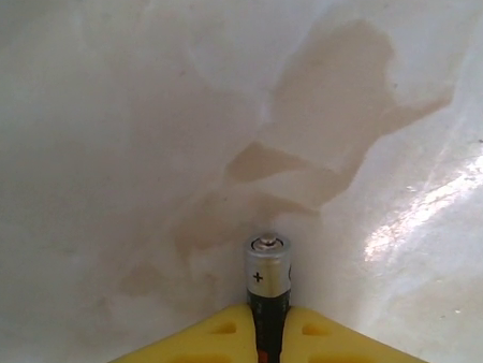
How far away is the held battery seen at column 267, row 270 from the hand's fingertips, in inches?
around 0.7 in
